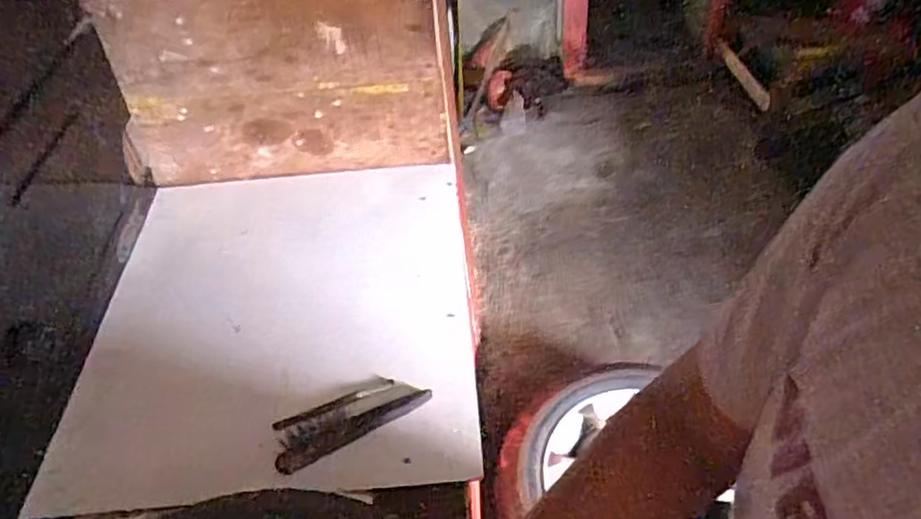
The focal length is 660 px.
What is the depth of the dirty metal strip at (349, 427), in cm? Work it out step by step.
Endpoints: (274, 464), (430, 389)
Real size ~ 22.7 cm
Size in the image = sqrt((430 - 274)**2 + (464 - 389)**2) = 173 px
Depth = focal length * real size / size in the image = 660 * 22.7 / 173 = 86.6 cm
